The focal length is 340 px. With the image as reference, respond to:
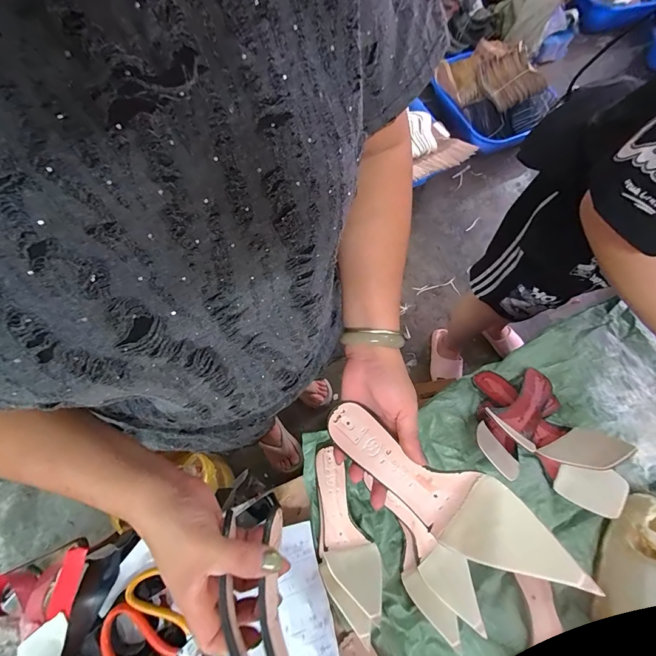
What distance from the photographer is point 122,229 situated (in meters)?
0.14

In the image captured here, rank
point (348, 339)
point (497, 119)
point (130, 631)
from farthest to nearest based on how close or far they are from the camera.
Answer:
point (497, 119) → point (130, 631) → point (348, 339)

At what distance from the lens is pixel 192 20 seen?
125 mm

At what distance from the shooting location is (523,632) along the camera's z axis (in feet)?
1.47

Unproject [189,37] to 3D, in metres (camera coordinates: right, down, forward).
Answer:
(-0.052, -0.108, 0.126)

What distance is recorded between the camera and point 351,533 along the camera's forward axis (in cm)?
51.8

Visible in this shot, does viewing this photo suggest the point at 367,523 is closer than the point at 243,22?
No

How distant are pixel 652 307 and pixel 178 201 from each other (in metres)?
0.57

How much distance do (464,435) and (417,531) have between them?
0.17 meters

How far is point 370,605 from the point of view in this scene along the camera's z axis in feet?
1.38

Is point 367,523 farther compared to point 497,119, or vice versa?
point 497,119

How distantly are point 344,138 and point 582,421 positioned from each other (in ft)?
2.12

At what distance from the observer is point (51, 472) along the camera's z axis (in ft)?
0.88

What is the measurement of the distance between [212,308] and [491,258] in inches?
32.85

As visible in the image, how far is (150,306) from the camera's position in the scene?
0.541ft

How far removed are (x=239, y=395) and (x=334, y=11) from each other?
26.7cm

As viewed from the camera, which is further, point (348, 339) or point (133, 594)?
point (133, 594)

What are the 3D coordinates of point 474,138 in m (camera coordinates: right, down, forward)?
(0.716, -0.927, 1.658)

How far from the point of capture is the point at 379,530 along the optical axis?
0.53 meters

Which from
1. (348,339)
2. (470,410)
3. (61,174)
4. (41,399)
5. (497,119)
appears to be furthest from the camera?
(497,119)

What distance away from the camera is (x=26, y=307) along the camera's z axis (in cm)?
13.4

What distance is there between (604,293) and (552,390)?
123.0cm

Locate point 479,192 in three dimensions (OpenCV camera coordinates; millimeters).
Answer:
(752, -673, 1678)
